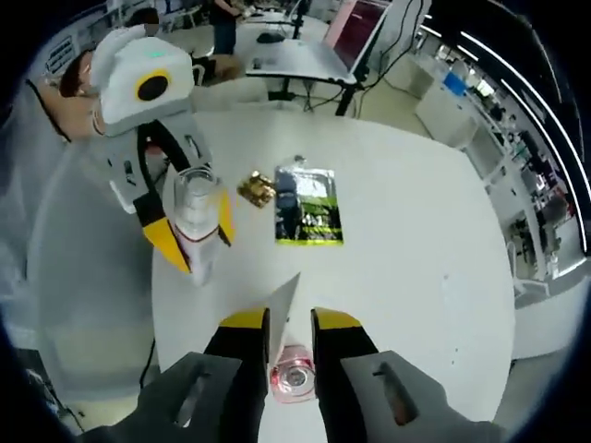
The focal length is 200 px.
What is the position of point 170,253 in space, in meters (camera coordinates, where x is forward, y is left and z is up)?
(0.124, 0.090, -0.023)

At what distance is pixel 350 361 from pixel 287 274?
0.802 feet

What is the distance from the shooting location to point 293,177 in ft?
1.223

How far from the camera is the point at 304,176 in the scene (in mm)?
378

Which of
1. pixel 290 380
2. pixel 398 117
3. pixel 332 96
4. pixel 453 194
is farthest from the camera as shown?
pixel 398 117

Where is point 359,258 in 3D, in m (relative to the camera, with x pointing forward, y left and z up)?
(0.329, -0.120, -0.064)

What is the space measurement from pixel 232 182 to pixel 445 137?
251.8 centimetres

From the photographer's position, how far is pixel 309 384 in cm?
10.5

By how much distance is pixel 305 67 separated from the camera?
0.367 m

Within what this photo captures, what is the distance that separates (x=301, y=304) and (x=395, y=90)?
356.0 centimetres

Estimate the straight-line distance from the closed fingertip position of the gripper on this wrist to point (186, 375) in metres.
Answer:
0.096

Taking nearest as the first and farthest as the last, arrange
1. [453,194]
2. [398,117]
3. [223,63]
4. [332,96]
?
[453,194] < [223,63] < [332,96] < [398,117]

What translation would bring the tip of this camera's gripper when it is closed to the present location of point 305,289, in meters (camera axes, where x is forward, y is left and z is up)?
(0.167, -0.009, -0.049)

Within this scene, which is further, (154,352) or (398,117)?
(398,117)

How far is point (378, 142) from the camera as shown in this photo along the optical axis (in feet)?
1.567

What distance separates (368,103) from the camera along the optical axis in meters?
1.890

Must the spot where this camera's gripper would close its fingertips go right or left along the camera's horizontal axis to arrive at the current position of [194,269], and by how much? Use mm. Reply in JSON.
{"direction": "left", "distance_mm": 92}

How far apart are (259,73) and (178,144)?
0.344 metres

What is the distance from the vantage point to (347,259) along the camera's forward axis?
0.325 metres

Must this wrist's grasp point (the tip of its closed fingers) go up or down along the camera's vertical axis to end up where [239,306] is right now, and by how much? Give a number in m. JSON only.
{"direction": "down", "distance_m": 0.071}

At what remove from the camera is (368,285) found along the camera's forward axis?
311mm

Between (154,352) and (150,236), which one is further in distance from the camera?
(154,352)

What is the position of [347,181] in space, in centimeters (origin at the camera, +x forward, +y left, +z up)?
(39.6, -11.7, 8.8)

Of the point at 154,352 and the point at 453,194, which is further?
the point at 453,194

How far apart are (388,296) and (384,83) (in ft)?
11.616

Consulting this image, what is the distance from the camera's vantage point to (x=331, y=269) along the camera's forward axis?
1.027ft

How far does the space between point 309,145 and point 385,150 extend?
0.223m
